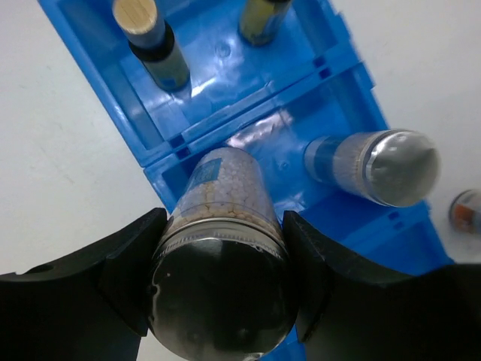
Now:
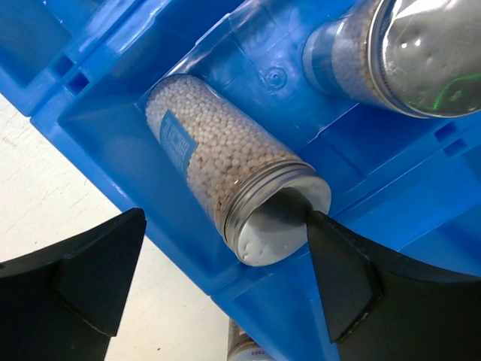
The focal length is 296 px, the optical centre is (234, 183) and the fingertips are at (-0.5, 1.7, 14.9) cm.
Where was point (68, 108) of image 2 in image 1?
[171, 166]
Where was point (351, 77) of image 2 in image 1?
[345, 177]
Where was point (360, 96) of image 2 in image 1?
[349, 188]
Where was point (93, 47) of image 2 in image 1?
[200, 135]
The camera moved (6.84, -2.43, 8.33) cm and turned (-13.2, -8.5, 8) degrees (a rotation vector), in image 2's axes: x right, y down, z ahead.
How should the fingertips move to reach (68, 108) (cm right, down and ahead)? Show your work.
In image 1: (171, 166)
Lens distortion: small
With the camera's turn undone = (171, 166) rotated by (13.2, 8.5, -8) degrees = (208, 103)
Disparity in x = 208 - 68 = 140 px
Pixels from centre = 208 - 234 = -26 px
Depth = (focal length * move right - pixels from centre * move ahead) / disparity = (296 * 6.84 - (-26) * 8.33) / 140 = (2024.64 - (-216.58)) / 140 = 2241.22 / 140 = 16.0 cm
Right of the camera = (x - centre x) * depth / focal length = (68 - 234) * 16.0 / 296 = -9.0 cm
Down from the camera = (y - centre y) * depth / focal length = (108 - 183) * 16.0 / 296 = -4.1 cm
From the fingertips = (right, down, depth) - fingertips = (-9.0, -4.1, 16.0) - (-0.5, 1.7, 14.9) = (-8.5, -5.8, 1.1) cm
Between the fingers? no
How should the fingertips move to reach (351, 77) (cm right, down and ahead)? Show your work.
In image 1: (345, 177)
Lens distortion: small
With the camera's turn undone = (345, 177) rotated by (13.2, 8.5, -8) degrees = (397, 83)
Disparity in x = 397 - 351 = 46 px
Pixels from centre = 397 - 234 = 163 px
Depth = (focal length * move right - pixels from centre * move ahead) / disparity = (296 * 6.84 - 163 * 8.33) / 46 = (2024.64 - 1357.79) / 46 = 666.85 / 46 = 14.5 cm
Right of the camera = (x - centre x) * depth / focal length = (351 - 234) * 14.5 / 296 = 5.7 cm
Down from the camera = (y - centre y) * depth / focal length = (77 - 183) * 14.5 / 296 = -5.2 cm
From the fingertips = (right, down, depth) - fingertips = (5.7, -5.2, 14.5) - (-0.5, 1.7, 14.9) = (6.2, -6.9, -0.4) cm
Between the fingers? no
